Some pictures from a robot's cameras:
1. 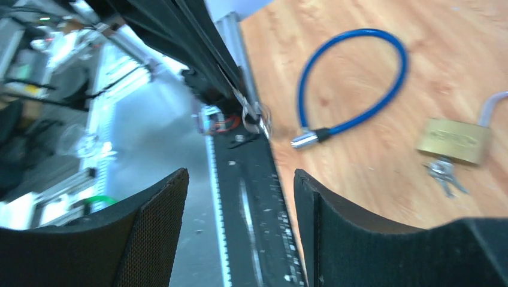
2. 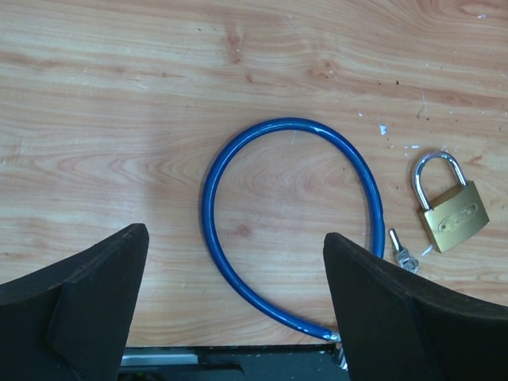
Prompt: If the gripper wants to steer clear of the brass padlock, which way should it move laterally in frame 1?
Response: left

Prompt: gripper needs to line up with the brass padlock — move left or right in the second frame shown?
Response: right

